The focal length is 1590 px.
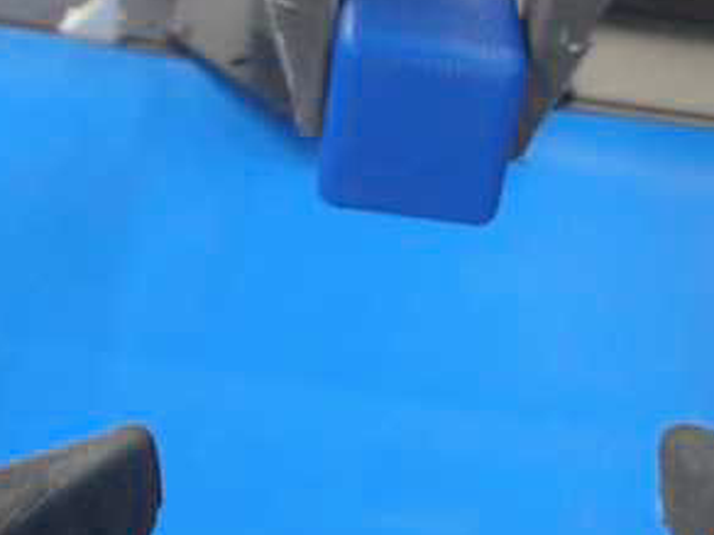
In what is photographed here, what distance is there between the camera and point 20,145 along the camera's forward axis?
2.348ft

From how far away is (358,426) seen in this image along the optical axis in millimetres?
592

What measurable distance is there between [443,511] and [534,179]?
239 mm

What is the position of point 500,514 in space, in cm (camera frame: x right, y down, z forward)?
(5.1, 8.8, 56.3)

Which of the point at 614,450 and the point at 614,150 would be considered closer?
the point at 614,450

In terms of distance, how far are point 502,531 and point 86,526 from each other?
0.434 meters

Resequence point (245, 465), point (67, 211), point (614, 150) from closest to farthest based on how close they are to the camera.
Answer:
point (245, 465) < point (67, 211) < point (614, 150)

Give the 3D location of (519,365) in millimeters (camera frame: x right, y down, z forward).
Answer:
(65, 39, 636)

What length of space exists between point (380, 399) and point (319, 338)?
0.042 meters

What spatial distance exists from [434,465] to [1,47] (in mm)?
336

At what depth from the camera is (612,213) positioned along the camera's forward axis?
739 millimetres

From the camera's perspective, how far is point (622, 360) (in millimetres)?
647

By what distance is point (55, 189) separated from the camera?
0.692 m

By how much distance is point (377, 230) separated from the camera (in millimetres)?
702

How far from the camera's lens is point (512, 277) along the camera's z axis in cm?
68.7

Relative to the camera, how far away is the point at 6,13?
83.0 centimetres

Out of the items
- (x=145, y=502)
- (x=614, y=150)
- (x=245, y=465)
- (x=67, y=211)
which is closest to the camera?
(x=145, y=502)

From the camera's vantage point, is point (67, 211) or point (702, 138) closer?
point (67, 211)

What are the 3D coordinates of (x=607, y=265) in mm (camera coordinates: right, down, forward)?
(111, -1, 703)

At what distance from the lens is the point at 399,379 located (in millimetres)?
618

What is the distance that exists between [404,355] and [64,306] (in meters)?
0.134

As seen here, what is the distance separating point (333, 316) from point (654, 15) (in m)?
0.371

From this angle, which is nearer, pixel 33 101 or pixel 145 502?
pixel 145 502
